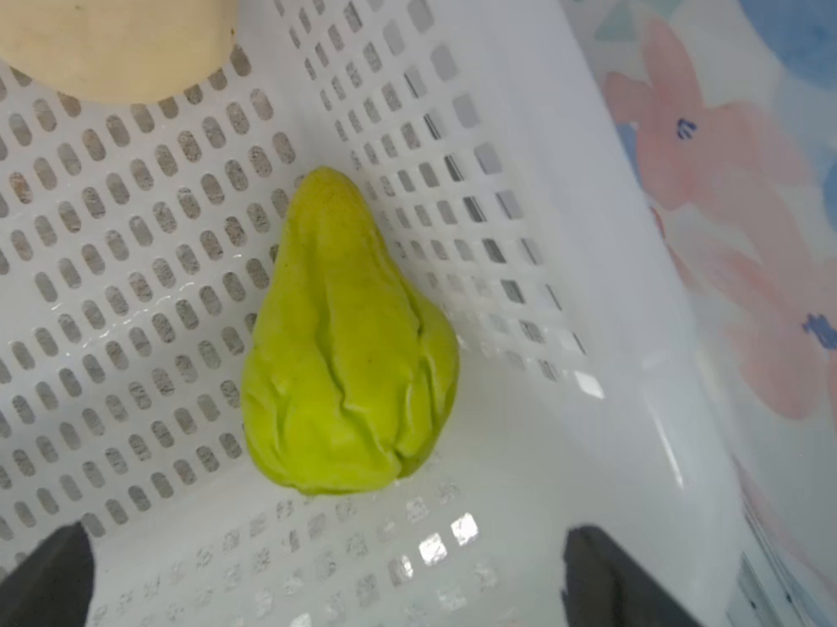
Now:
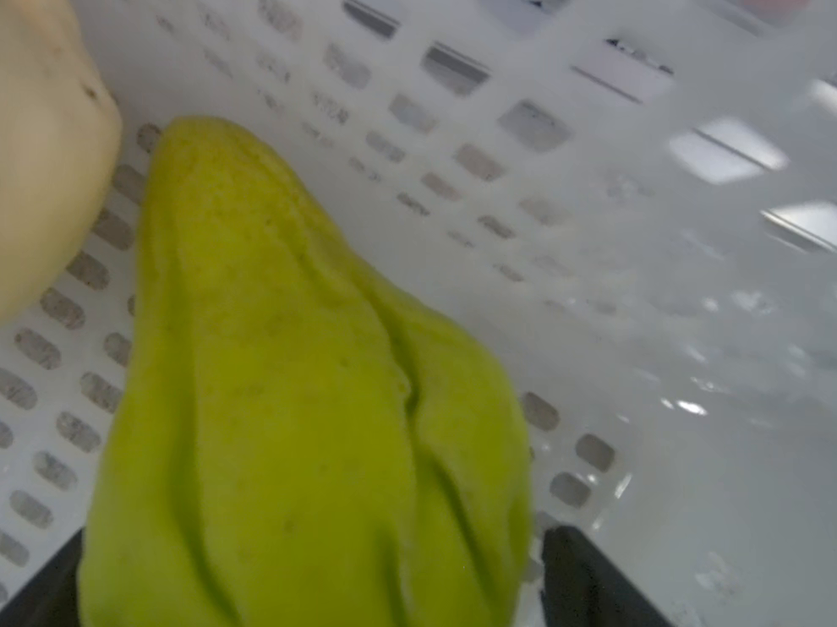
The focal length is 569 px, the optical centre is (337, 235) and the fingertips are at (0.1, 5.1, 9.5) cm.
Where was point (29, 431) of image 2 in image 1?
[115, 158]
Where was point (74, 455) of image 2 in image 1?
[133, 186]
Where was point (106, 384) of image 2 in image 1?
[170, 158]
